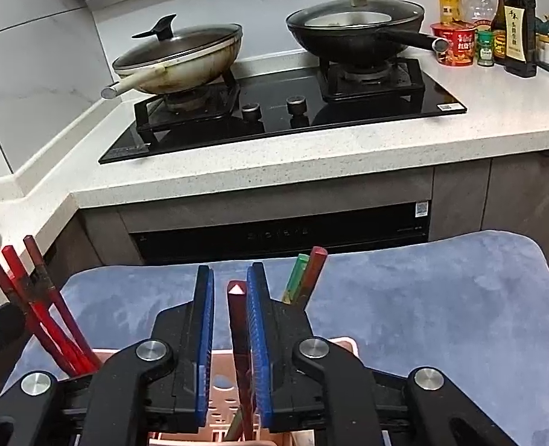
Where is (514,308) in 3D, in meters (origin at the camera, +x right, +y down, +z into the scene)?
(0.276, 0.102, 0.356)

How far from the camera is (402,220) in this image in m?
0.677

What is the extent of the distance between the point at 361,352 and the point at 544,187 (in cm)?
56.2

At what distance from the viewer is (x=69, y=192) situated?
64.5 centimetres

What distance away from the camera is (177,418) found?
6.6 cm

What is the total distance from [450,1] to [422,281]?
902 millimetres

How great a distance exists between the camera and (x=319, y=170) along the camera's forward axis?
0.601m

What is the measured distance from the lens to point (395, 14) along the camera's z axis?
69.2 cm

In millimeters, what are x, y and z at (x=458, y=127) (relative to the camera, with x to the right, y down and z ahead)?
(331, -158, 591)

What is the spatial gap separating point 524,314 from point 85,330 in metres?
0.538

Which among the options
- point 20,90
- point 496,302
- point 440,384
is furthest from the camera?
point 20,90

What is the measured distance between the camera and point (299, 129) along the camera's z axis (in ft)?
2.212

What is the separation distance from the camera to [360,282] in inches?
17.25

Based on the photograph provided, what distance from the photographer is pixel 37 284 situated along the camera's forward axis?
20.1 centimetres

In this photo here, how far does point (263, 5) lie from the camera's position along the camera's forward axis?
946 mm

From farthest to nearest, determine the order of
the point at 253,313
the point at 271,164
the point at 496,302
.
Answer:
the point at 271,164 > the point at 496,302 > the point at 253,313

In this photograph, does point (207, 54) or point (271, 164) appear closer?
point (271, 164)

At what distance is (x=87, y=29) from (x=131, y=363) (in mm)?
1174

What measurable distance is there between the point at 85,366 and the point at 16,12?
840 mm

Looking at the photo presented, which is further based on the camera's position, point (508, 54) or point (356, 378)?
point (508, 54)

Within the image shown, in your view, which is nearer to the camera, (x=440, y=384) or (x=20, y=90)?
(x=440, y=384)

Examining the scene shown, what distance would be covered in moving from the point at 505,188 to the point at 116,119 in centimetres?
98.7

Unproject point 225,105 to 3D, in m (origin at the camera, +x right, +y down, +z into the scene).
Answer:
(-0.107, -0.265, 0.813)
